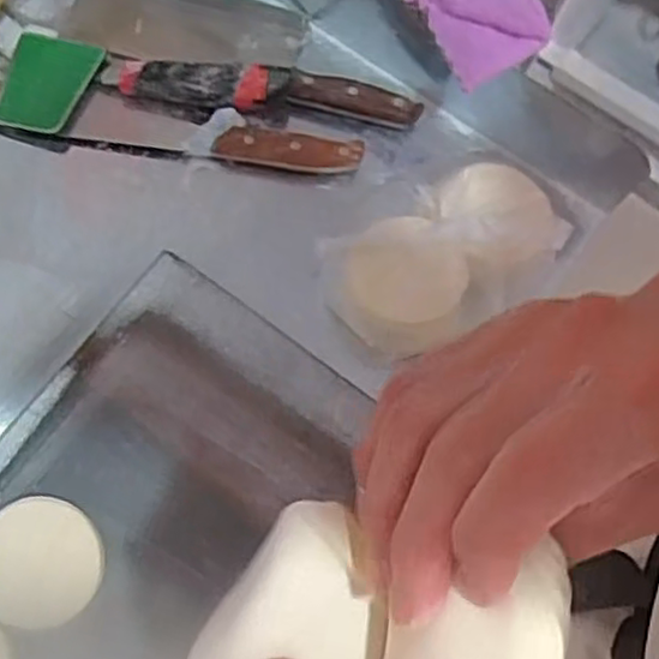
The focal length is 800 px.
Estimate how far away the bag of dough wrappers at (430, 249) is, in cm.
61.4
